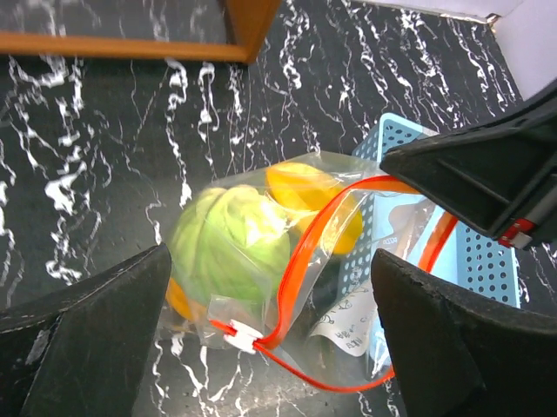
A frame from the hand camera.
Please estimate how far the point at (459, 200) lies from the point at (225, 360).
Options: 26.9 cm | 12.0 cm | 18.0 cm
26.9 cm
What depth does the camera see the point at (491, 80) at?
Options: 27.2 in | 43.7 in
27.2 in
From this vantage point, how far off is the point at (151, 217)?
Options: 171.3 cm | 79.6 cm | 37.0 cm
37.0 cm
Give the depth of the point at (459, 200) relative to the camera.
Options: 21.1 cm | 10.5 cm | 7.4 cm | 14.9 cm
21.1 cm
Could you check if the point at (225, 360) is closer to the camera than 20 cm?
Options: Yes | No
No
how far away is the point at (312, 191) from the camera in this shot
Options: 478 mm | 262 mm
262 mm
